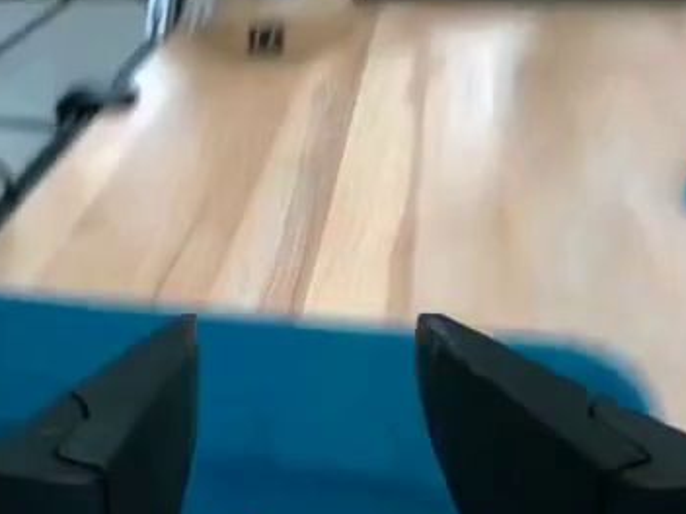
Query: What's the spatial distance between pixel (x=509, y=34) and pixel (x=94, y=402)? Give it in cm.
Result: 53.1 cm.
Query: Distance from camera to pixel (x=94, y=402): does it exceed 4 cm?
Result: Yes.
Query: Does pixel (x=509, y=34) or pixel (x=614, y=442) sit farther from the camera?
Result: Pixel (x=509, y=34).
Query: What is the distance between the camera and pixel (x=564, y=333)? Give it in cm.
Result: 28.9 cm.
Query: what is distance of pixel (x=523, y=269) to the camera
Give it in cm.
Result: 32.0 cm.
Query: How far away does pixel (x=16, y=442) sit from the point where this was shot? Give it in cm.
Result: 5.9 cm.
